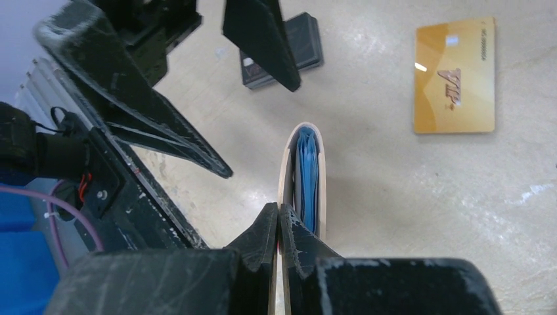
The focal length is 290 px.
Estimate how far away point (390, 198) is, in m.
0.24
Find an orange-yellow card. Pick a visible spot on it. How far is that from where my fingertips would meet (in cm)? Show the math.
Where the fingertips would meet: pixel (280, 211), depth: about 14.8 cm
Orange-yellow card: pixel (455, 45), depth: about 22.4 cm
Forward = object depth - fingertip depth = 22.4 - 14.8 = 7.6 cm
Right of the fingertips: about 13.8 cm
Down from the fingertips: about -11.8 cm
Distance = sqrt(forward^2 + right^2 + down^2) = sqrt(7.6^2 + 13.8^2 + (-11.8)^2) = 19.7 cm
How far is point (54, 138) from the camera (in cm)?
38.9
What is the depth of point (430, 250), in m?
0.22
